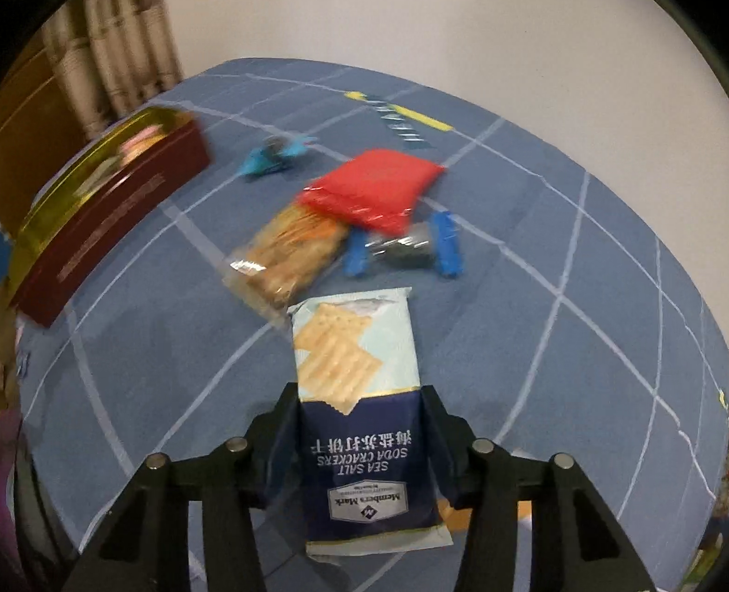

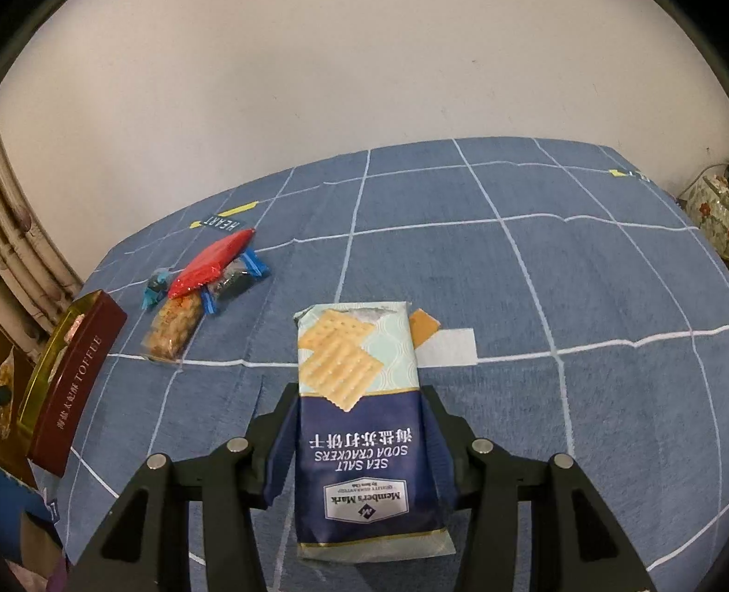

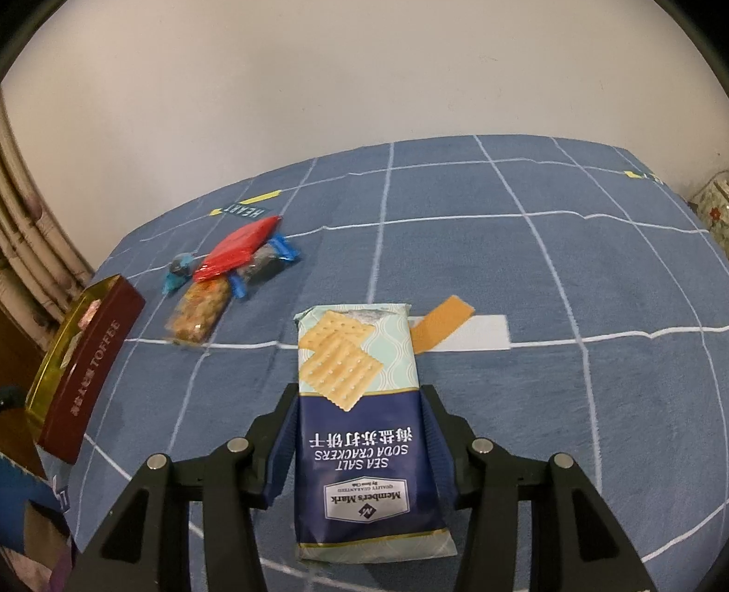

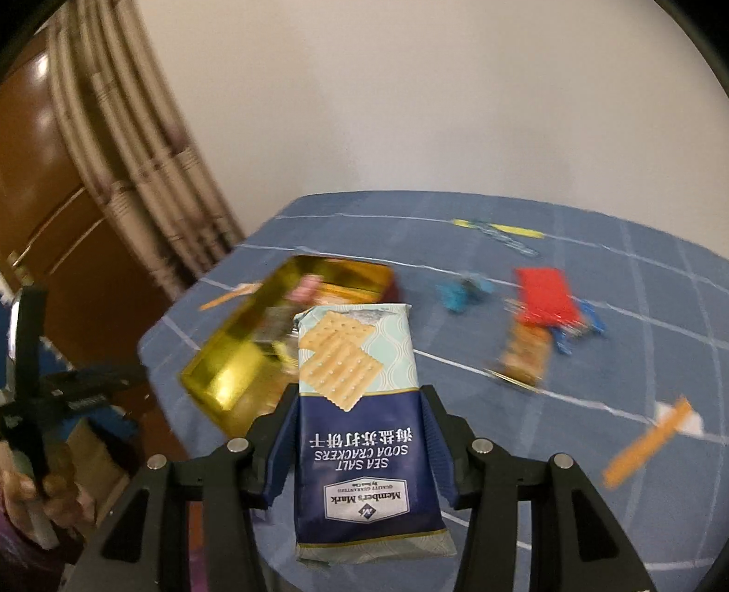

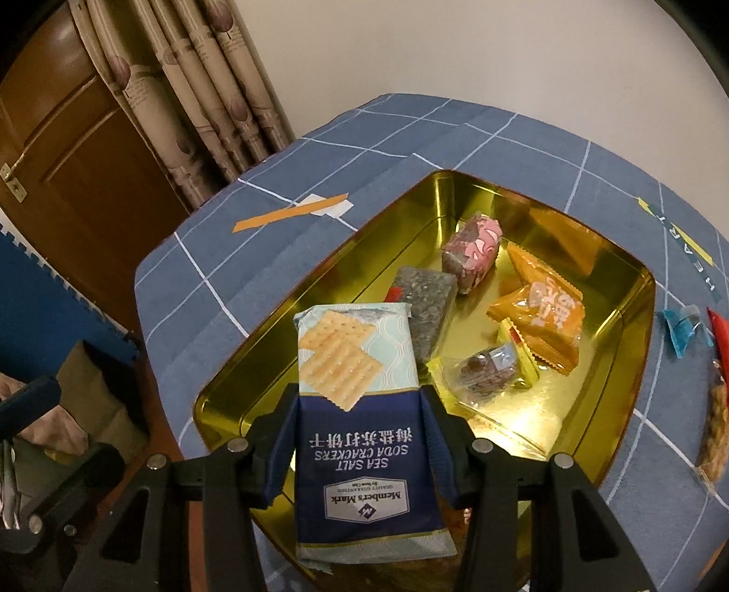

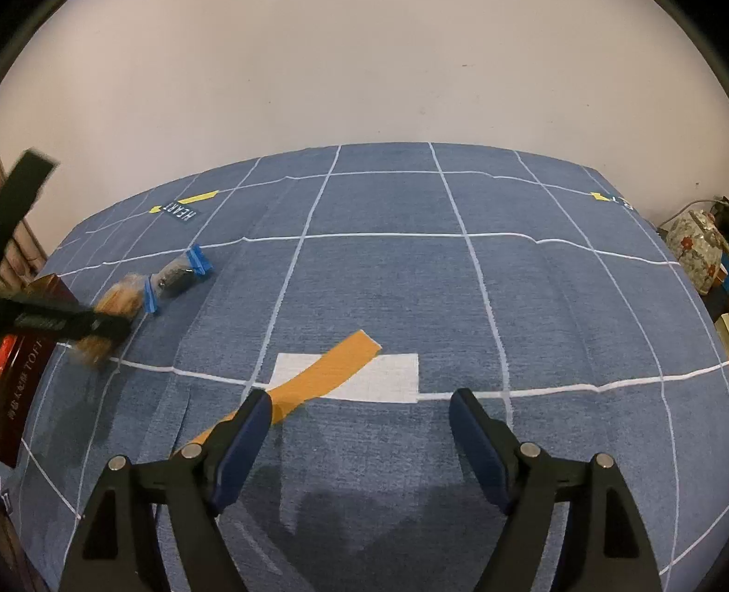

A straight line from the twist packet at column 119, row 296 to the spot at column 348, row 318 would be 18.3 cm long.
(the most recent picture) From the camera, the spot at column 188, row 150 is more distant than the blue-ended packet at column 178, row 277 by 19.8 cm.
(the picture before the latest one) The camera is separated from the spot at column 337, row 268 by 16.9 cm.
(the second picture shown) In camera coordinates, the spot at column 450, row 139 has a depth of 36.7 cm.
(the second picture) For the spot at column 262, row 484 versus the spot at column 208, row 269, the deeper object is the spot at column 208, row 269.
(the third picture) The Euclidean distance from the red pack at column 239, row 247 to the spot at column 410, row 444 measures 20.5 cm.
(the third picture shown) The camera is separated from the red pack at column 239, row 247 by 22.6 cm.
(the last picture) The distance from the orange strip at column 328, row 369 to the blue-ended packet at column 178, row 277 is 14.2 cm.
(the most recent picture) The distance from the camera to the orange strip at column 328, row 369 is 13.8 cm.
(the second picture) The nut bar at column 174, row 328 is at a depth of 19.2 cm.
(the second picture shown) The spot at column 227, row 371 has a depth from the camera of 16.8 cm.
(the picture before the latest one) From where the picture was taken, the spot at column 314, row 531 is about 7.4 cm away.
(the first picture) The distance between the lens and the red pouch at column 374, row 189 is 15.4 cm.
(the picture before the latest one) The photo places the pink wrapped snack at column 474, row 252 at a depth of 16.4 cm.
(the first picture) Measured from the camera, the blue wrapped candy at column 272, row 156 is 18.8 cm away.
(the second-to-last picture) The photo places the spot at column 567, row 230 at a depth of 15.0 cm.
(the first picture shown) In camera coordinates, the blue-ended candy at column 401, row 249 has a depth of 14.4 cm.
